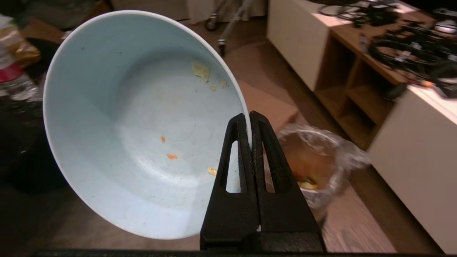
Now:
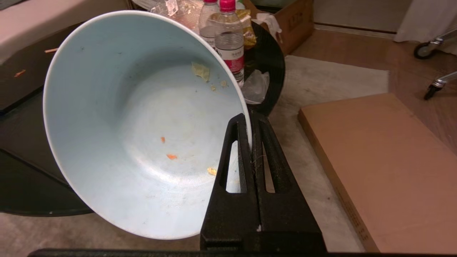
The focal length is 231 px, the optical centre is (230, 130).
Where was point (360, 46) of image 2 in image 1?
hidden
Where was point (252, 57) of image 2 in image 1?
hidden
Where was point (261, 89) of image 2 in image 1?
hidden
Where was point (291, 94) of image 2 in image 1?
hidden
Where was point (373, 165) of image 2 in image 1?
hidden
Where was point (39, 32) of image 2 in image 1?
out of view
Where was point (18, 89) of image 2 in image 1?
out of view
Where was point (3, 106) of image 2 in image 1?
out of view
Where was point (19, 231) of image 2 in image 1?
out of view
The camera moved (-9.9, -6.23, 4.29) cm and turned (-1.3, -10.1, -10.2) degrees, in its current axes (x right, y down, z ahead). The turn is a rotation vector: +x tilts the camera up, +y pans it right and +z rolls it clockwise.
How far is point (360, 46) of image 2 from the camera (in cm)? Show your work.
Match in image 1: hidden, so can't triangulate
Depth: about 148.4 cm
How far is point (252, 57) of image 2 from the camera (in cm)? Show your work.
Match in image 1: hidden, so can't triangulate
Depth: about 71.0 cm
